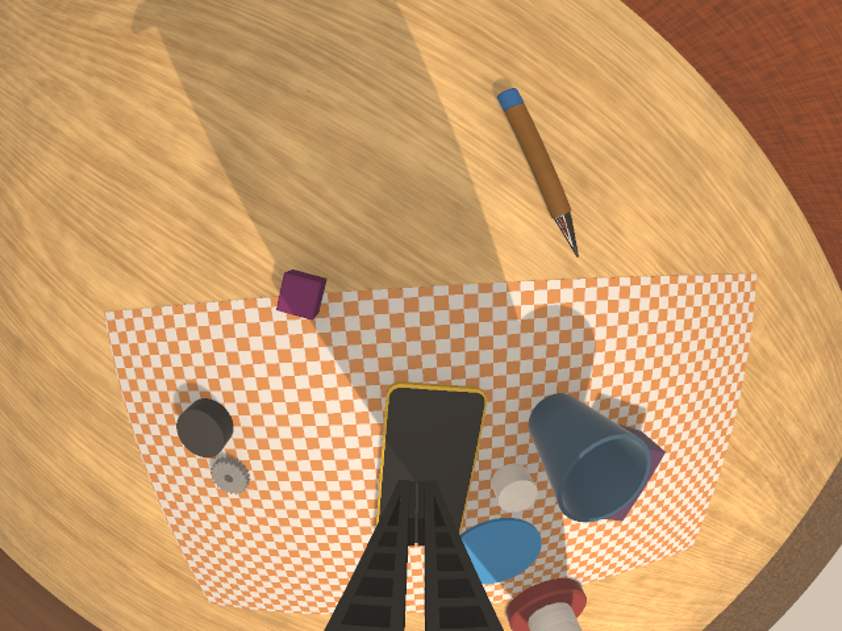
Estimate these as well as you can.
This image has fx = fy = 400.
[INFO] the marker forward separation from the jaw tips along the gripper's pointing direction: 15 cm.
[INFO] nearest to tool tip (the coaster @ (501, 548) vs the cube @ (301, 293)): The cube.
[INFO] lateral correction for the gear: Left.
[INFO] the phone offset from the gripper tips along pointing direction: 15 cm.
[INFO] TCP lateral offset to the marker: Right: 8 cm.
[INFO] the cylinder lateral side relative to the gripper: Left.
